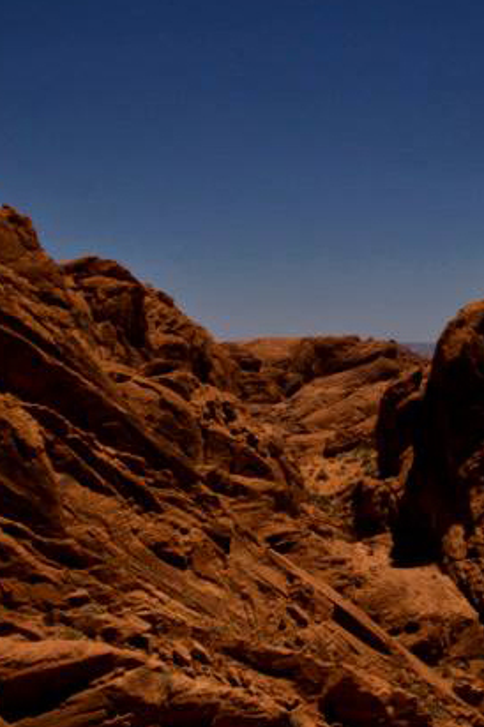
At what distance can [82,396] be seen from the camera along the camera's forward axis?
20458 mm

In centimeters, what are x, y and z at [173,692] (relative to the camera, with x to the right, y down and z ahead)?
(-105, 530, 1453)

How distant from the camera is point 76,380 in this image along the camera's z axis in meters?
20.4

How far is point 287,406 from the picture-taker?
222ft

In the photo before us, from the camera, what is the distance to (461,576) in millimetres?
32054

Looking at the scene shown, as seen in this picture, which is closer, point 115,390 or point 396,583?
point 115,390

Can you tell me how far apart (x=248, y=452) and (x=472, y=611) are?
10609 mm

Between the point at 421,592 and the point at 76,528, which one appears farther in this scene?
the point at 421,592

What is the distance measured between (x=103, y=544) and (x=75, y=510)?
0.92 meters

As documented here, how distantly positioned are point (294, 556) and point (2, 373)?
10.9 metres

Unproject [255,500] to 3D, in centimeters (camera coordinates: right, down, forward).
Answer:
(44, 394, 2559)

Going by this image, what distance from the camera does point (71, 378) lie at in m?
20.3

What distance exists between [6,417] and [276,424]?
1798 inches

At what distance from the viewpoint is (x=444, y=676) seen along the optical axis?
27220mm

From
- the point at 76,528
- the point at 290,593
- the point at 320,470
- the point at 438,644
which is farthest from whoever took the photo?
the point at 320,470

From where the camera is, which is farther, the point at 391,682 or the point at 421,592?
the point at 421,592

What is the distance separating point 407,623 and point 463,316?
44.5ft

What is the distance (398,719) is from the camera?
2064 cm

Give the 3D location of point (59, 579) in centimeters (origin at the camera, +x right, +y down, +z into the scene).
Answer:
(-346, 418, 1767)

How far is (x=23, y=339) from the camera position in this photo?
19.5 meters

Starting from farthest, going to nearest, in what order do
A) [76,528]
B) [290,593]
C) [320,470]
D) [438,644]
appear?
[320,470] > [438,644] > [290,593] > [76,528]

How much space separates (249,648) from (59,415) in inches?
257

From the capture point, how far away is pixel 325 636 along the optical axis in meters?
22.6
